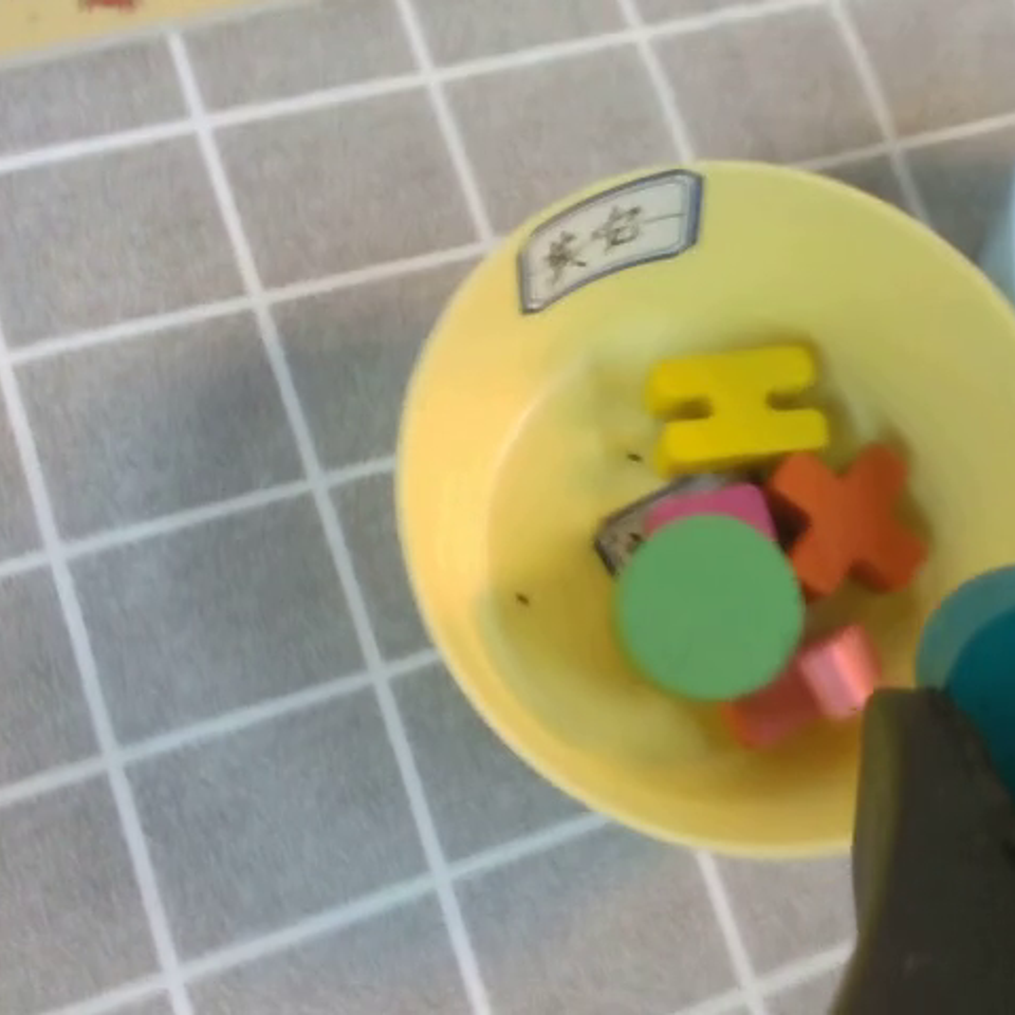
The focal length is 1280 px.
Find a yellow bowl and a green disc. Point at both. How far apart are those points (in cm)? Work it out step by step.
Yellow bowl: pixel (523, 432), depth ≈ 25.0 cm
Green disc: pixel (707, 593), depth ≈ 23.3 cm
Offset across the image ≈ 4.7 cm
Depth offset = 25.0 − 23.3 = 1.7 cm
Distance = √(offset across the image² + depth offset²) = √(4.7² + 1.7²) = 5.0 cm
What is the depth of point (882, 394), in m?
0.256
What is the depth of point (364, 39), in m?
0.270
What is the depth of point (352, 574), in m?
0.242
